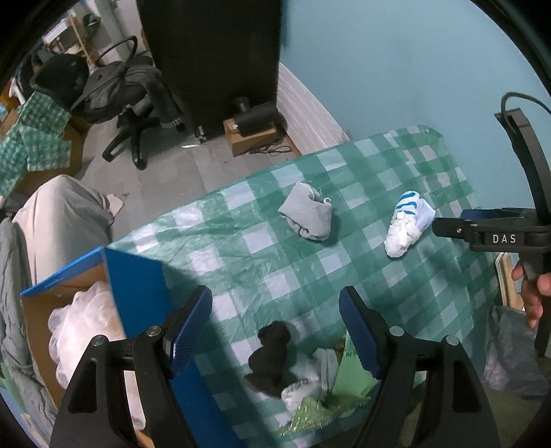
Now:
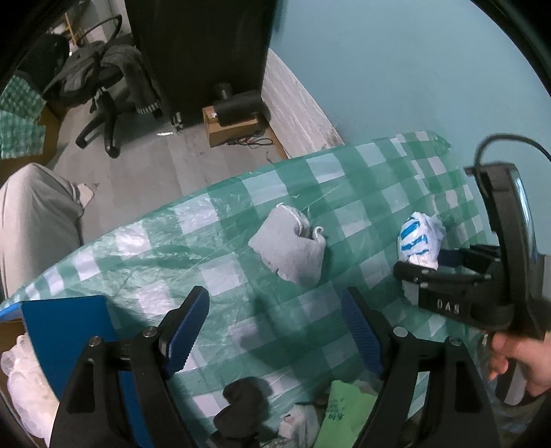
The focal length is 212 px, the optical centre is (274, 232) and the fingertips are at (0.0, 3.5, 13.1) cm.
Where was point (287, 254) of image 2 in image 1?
[305, 213]
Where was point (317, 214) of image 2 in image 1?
[327, 193]
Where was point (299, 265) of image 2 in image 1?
[314, 221]
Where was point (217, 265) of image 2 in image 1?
[255, 230]
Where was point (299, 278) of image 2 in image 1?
[315, 233]
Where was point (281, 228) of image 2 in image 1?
[300, 196]
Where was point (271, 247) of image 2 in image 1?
[294, 209]
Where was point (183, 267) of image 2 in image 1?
[229, 233]
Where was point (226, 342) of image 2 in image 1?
[262, 289]
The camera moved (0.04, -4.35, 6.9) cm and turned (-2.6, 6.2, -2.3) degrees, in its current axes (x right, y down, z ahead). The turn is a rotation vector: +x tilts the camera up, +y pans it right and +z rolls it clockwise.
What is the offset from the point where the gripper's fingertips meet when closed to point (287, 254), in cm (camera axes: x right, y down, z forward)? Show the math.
Match in image 1: (305, 213)
Lens distortion: small
Corrected for the turn = (305, 213) rotated by (2.6, -6.2, 2.3) degrees = (283, 204)
Disparity in y = 204 − 254 = -50 px
Pixels from centre = 204 − 232 = -28 px
Depth = (focal length × move down − pixels from centre × move ahead) / disparity = (212 × (-4.35) − (-28) × 6.9) / (-50) = (-922.2 − (-193.2)) / (-50) = -729 / (-50) = 14.6 cm
Right of the camera = (x − centre x) × depth / focal length = (287 − 274) × 14.6 / 212 = 0.9 cm
Down from the camera = (y − centre y) × depth / focal length = (254 − 232) × 14.6 / 212 = 1.5 cm
From the fingertips = (right, down, depth) − fingertips = (0.9, 1.5, 14.6) − (0.0, 3.5, 13.1) = (0.9, -2.0, 1.5) cm
Between the fingers? no
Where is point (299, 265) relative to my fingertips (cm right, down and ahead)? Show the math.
Match in image 1: (314, 221)
Lens distortion: small
Corrected for the turn = (314, 221) rotated by (2.6, -6.2, 2.3) degrees = (291, 213)
Disparity in y = 213 − 265 = -52 px
Pixels from centre = 213 − 232 = -19 px
Depth = (focal length × move down − pixels from centre × move ahead) / disparity = (212 × (-4.35) − (-19) × 6.9) / (-52) = (-922.2 − (-131.1)) / (-52) = -791.1 / (-52) = 15.2 cm
Right of the camera = (x − centre x) × depth / focal length = (299 − 274) × 15.2 / 212 = 1.8 cm
Down from the camera = (y − centre y) × depth / focal length = (265 − 232) × 15.2 / 212 = 2.4 cm
From the fingertips = (right, down, depth) − fingertips = (1.8, 2.4, 15.2) − (0.0, 3.5, 13.1) = (1.8, -1.1, 2.1) cm
Between the fingers? no
